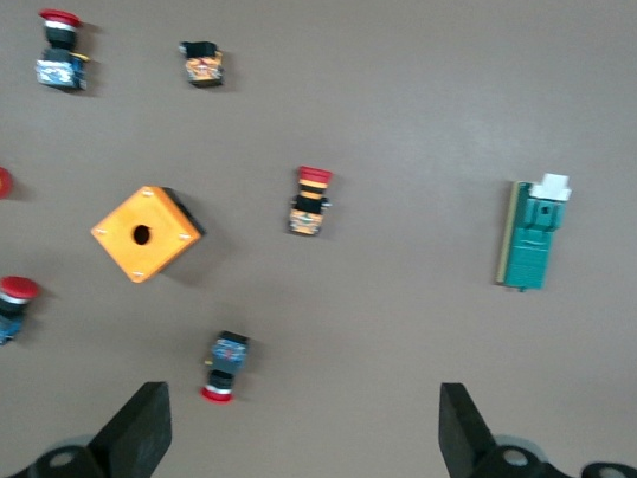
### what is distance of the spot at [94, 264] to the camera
It's 55.8 cm away.

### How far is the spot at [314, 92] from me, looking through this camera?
I'd say 52.6 cm.

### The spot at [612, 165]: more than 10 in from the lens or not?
Yes

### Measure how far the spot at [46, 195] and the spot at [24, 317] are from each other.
roughly 15.1 cm

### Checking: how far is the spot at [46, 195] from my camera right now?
Approximately 55.1 cm.

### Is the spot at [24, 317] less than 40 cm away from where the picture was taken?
No

